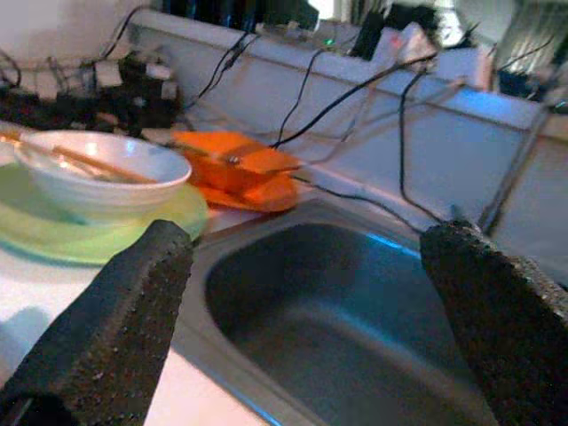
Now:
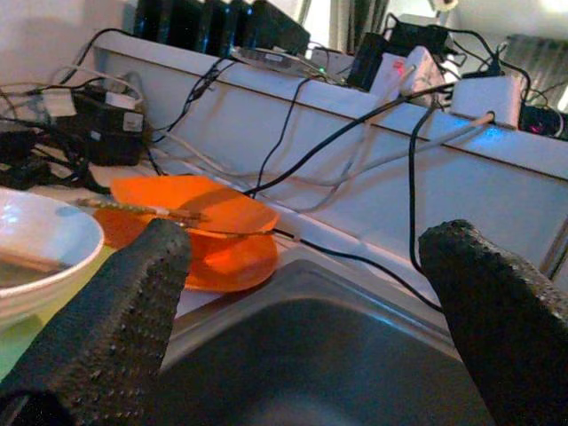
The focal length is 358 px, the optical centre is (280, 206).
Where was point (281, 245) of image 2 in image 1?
[300, 187]
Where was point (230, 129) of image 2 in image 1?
[253, 94]
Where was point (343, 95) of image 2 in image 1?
[349, 64]
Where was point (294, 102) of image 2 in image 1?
[309, 71]
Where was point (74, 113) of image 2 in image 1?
[120, 82]
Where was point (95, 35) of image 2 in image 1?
[130, 12]
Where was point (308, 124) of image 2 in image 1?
[320, 89]
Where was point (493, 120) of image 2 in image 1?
[465, 83]
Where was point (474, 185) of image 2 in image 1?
[450, 135]
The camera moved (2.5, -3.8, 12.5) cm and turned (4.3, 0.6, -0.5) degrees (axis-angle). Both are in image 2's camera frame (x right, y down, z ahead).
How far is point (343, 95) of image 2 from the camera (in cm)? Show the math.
Match in image 1: (349, 64)
Lens distortion: small
Without the rotation = (349, 64) rotated by (-4.3, -0.6, 0.5) degrees = (344, 95)
Disparity in x = 344 - 343 = 1 px, too small to triangulate
Depth by eye: about 46.5 cm
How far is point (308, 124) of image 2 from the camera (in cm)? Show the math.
Match in image 1: (320, 89)
Lens distortion: small
Without the rotation = (320, 89) rotated by (-4.3, -0.6, 0.5) degrees = (316, 119)
Disparity in x = 316 - 308 = 8 px, too small to triangulate
Depth by eye: about 50.2 cm
